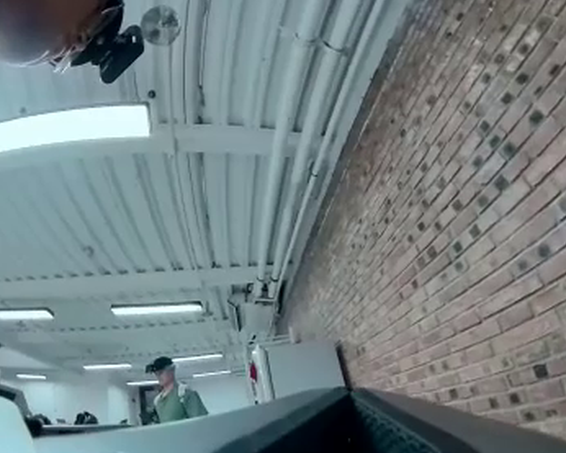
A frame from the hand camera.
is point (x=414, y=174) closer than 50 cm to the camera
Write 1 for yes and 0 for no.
0

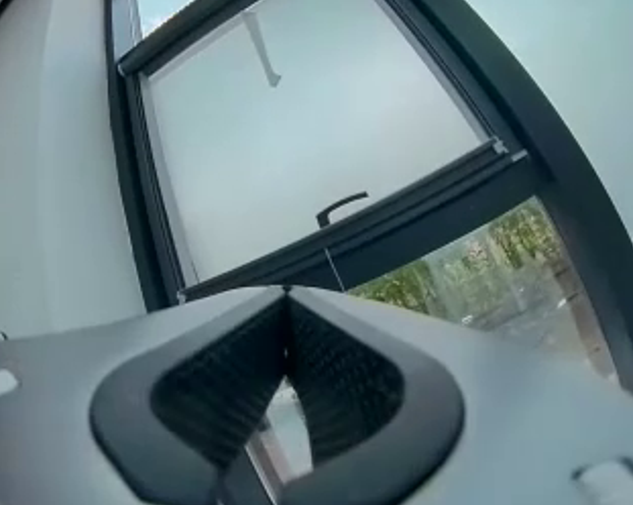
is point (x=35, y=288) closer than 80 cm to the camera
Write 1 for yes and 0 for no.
1

